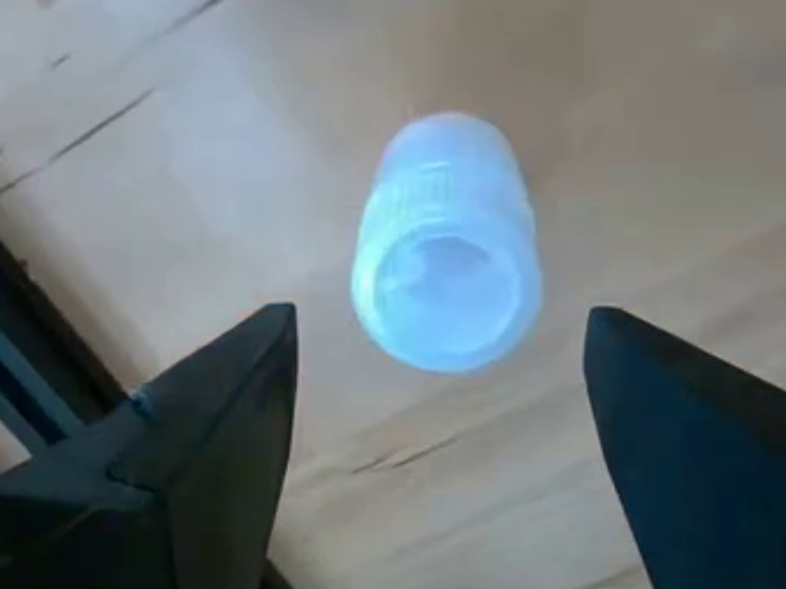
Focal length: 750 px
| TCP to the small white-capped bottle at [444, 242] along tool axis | 0.018 m |
